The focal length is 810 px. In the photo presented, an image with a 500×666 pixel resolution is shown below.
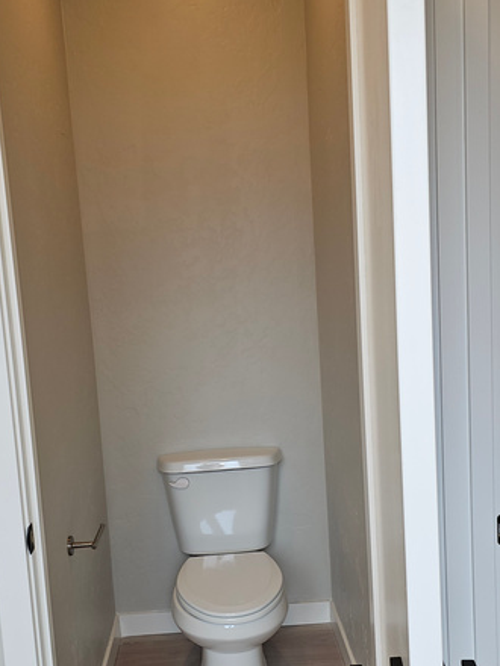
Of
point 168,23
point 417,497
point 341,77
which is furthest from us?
point 168,23

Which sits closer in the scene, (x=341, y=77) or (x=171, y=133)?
(x=341, y=77)

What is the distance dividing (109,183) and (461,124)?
6.08 ft

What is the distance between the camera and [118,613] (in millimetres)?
3120

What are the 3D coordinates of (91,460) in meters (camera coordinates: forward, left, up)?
(2.76, 0.55, -0.44)

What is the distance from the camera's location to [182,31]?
292 centimetres

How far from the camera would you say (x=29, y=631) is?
1.53 m

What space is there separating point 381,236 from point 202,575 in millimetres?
1865

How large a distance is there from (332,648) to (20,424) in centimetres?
185

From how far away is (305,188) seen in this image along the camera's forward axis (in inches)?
118

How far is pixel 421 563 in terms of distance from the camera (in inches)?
31.3

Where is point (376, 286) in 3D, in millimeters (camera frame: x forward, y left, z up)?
(1154, -177, 64)

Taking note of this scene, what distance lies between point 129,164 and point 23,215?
3.30ft

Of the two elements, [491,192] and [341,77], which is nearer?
[491,192]

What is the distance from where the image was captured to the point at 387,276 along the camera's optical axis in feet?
3.19

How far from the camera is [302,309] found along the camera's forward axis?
303cm

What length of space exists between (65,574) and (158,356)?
1.03m

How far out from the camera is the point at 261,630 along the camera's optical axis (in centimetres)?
237

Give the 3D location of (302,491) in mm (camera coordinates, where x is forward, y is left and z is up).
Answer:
(3096, -200, -609)

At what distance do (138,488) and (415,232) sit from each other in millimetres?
2464

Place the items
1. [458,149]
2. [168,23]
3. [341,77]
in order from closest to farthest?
[458,149], [341,77], [168,23]

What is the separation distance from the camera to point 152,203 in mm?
2977

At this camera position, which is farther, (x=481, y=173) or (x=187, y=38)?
(x=187, y=38)
